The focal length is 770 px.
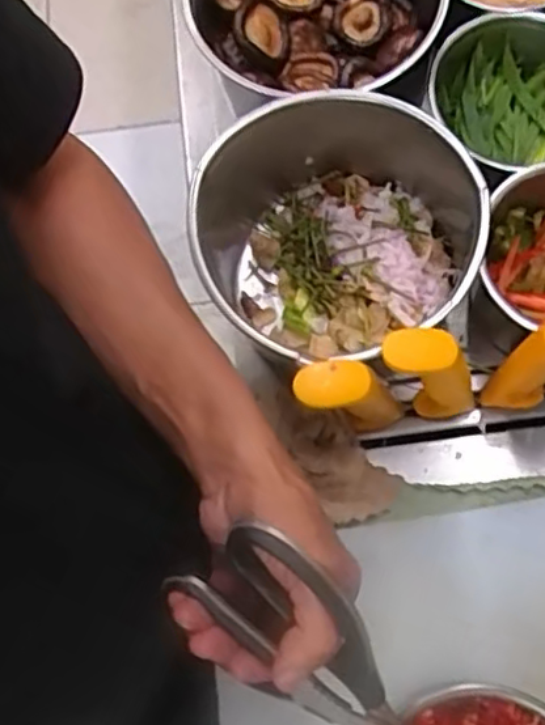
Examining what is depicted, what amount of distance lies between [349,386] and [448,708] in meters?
0.189

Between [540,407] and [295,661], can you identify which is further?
[540,407]

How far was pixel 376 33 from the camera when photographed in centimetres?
56.7

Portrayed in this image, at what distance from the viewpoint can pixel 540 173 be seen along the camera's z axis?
19.27 inches

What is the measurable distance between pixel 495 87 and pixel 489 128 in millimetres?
30

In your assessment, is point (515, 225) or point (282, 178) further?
point (282, 178)

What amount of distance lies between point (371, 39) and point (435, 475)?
1.062 ft

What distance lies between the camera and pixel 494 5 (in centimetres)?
53.0

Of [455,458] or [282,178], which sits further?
[282,178]

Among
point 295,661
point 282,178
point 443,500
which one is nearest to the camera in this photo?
point 295,661

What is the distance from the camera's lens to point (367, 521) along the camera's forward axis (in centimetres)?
50.3

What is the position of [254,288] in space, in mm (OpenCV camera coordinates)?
(-12, -56, 583)

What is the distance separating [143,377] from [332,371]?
0.100 meters

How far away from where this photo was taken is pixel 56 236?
1.359ft

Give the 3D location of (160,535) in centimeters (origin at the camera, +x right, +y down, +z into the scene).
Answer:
(-5.4, 8.6, 39.2)

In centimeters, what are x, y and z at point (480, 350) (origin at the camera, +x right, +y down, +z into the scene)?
(15.2, -0.9, 55.3)

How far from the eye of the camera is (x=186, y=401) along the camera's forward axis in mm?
400

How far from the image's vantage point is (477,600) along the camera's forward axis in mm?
479

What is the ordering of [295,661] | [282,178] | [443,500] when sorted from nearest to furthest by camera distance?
[295,661] < [443,500] < [282,178]

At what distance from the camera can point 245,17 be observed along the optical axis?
53.3cm

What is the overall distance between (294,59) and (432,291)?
0.627 feet

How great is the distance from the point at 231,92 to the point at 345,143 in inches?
4.36

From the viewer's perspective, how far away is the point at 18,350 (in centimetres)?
28.9
